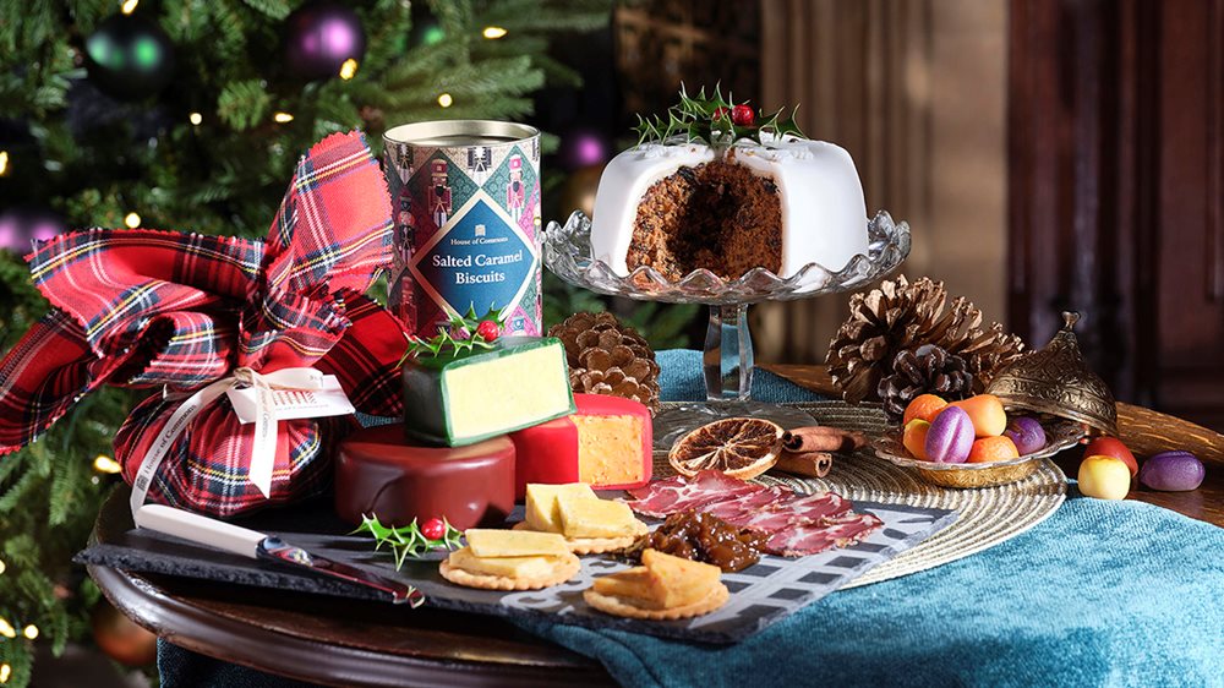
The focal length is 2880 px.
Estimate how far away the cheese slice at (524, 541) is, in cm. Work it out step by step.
Opposite edges: (465, 543), (567, 543)
True span ≈ 4.8 cm
Span in the image = 567 − 465 = 102 px
Depth = focal length × true span / span in the image = 2880 × 4.8 / 102 = 135.5 cm
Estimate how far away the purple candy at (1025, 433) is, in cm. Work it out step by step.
Opposite edges: (1014, 417), (1038, 451)
True span ≈ 2.2 cm
Span in the image = √((1038 − 1014)² + (451 − 417)²) = 42 px
Depth = focal length × true span / span in the image = 2880 × 2.2 / 42 = 150.9 cm
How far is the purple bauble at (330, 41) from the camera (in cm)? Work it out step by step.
Opposite edges: (284, 44), (366, 44)
True span ≈ 5.7 cm
Span in the image = 366 − 284 = 82 px
Depth = focal length × true span / span in the image = 2880 × 5.7 / 82 = 200.2 cm
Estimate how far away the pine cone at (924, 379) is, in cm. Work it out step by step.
Opposite edges: (876, 393), (966, 362)
True span ≈ 5.2 cm
Span in the image = √((966 − 876)² + (393 − 362)²) = 95 px
Depth = focal length × true span / span in the image = 2880 × 5.2 / 95 = 157.6 cm
